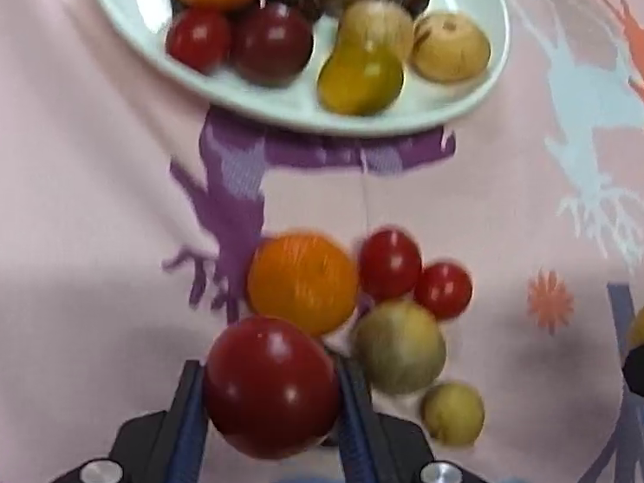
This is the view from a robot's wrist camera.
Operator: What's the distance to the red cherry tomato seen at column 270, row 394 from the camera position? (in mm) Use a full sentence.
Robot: In camera coordinates, the red cherry tomato seen at column 270, row 394 has a depth of 105 mm.
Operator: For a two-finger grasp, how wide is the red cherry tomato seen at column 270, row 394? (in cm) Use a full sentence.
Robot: Edge to edge, the red cherry tomato seen at column 270, row 394 spans 2.8 cm.
